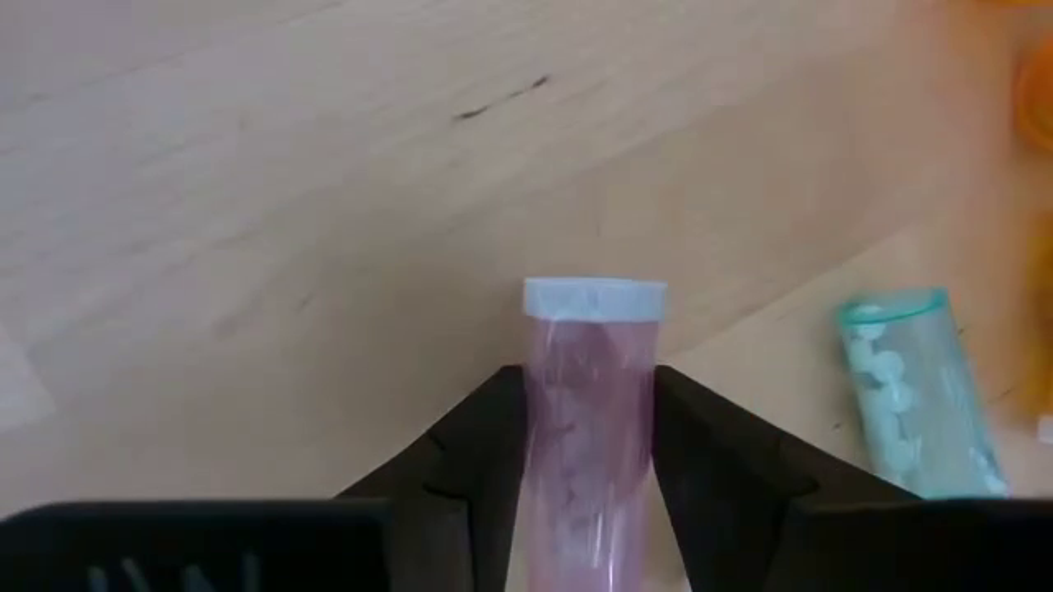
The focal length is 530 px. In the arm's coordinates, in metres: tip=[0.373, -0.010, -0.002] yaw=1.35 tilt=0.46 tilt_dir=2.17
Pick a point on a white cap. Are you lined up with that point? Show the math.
White cap: at (594, 296)
Where the gripper would land: (580, 396)
Offset right in the image: about -0.002 m
Offset up in the image: about 0.021 m
Image right, in the arm's axes = (cos(yaw), sin(yaw)) = (cos(1.35), sin(1.35)) = (0.219, 0.976)
Image up, in the arm's axes = (-sin(yaw), cos(yaw)) = (-0.976, 0.219)
Move = offset right * image right + offset up * image up = -0.002 * (0.219, 0.976) + 0.021 * (-0.976, 0.219) = (-0.021, 0.003) m
Goal = tip + move = (0.373, -0.010) + (-0.021, 0.003) = (0.352, -0.007) m
Length of the move = sqrt((-0.021)^2 + 0.003^2) = 0.021 m
Lined up (within 0.02 m)? 0.021 >= 0.02, so no
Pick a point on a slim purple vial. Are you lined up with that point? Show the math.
Slim purple vial: at (588, 453)
Where the gripper would land: (580, 396)
Offset right in the image: about -0.003 m
Offset up in the image: about -0.008 m
Image right, in the arm's axes = (cos(yaw), sin(yaw)) = (cos(1.35), sin(1.35)) = (0.219, 0.976)
Image up, in the arm's axes = (-sin(yaw), cos(yaw)) = (-0.976, 0.219)
Move = offset right * image right + offset up * image up = -0.003 * (0.219, 0.976) + (-0.008) * (-0.976, 0.219) = (0.007, -0.005) m
Goal = tip + move = (0.373, -0.010) + (0.007, -0.005) = (0.380, -0.015) m
Length of the move = sqrt(0.007^2 + (-0.005)^2) = 0.009 m
Lined up (within 0.02 m)? 0.009 < 0.02, so yes
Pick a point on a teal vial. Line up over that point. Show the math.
Teal vial: at (904, 403)
Where the gripper would land: (580, 396)
Offset right in the image: about 0.080 m
Offset up in the image: about -0.006 m
Image right, in the arm's axes = (cos(yaw), sin(yaw)) = (cos(1.35), sin(1.35)) = (0.219, 0.976)
Image up, in the arm's axes = (-sin(yaw), cos(yaw)) = (-0.976, 0.219)
Move = offset right * image right + offset up * image up = 0.080 * (0.219, 0.976) + (-0.006) * (-0.976, 0.219) = (0.023, 0.077) m
Goal = tip + move = (0.373, -0.010) + (0.023, 0.077) = (0.396, 0.067) m
Length of the move = sqrt(0.023^2 + 0.077^2) = 0.080 m
Lined up already (within 0.02 m)? 0.080 >= 0.02, so no
